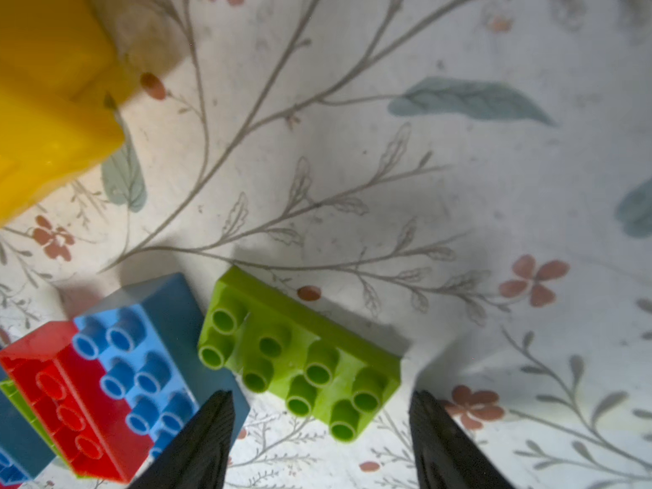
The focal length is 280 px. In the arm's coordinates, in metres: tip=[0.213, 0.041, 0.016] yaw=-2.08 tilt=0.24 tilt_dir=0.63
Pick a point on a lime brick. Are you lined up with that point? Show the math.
Lime brick: pixel (299, 353)
Where the gripper would land: (326, 408)
Offset right in the picture ≈ -0.009 m
Offset up in the picture ≈ 0.019 m
Picture right, in the arm's axes = (cos(yaw), sin(yaw)) = (cos(-2.08), sin(-2.08)) = (-0.487, -0.873)
Picture up, in the arm's axes = (-sin(yaw), cos(yaw)) = (0.873, -0.487)
Move = offset right * picture right + offset up * picture up = -0.009 * (-0.487, -0.873) + 0.019 * (0.873, -0.487) = (0.021, -0.001) m
New position = tip + move = (0.213, 0.041) + (0.021, -0.001) = (0.234, 0.040) m
Distance to move = sqrt(0.021^2 + (-0.001)^2) = 0.021 m
Lined up (within 0.02 m)? 0.021 >= 0.02, so no
